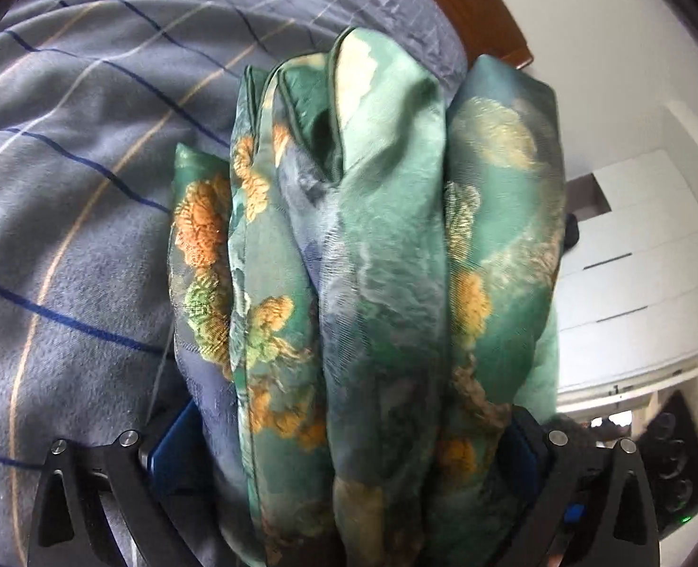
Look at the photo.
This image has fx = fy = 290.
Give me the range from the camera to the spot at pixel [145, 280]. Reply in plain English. Maybe 3.0 inches.
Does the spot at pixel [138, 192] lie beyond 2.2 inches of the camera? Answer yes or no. Yes
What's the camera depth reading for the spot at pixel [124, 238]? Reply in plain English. Maybe 2.8 inches.
